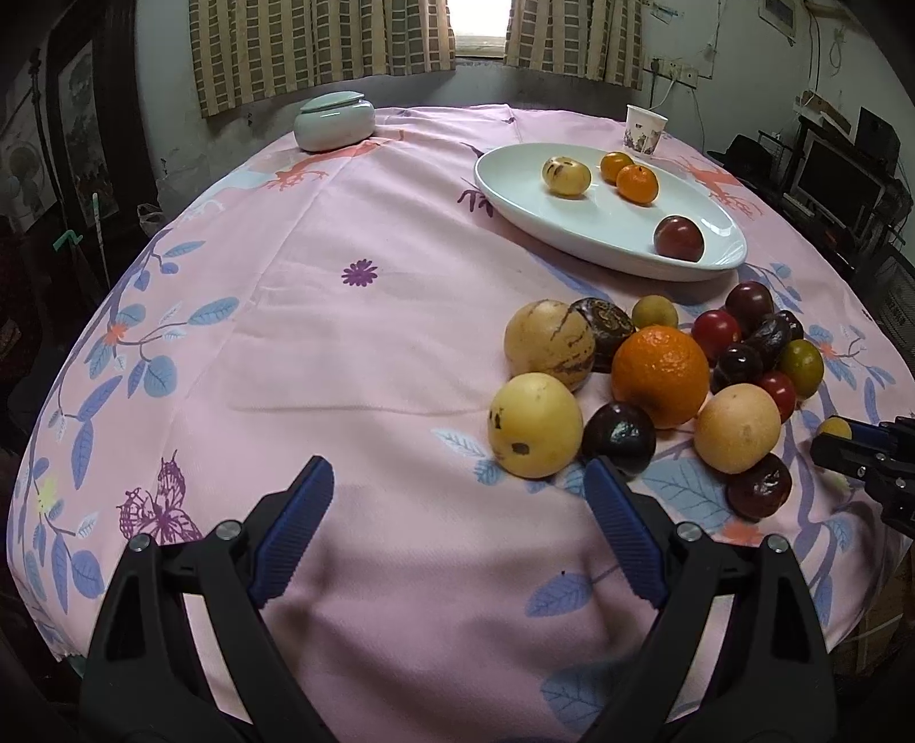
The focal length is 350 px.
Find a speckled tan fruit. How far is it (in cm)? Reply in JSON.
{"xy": [551, 339], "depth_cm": 13.6}
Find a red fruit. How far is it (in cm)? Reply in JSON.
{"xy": [716, 328], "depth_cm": 15.7}
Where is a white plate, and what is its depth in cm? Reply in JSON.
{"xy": [608, 230], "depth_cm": 25.7}
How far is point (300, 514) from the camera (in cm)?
8.5
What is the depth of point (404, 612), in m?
0.09
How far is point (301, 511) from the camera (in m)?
0.09
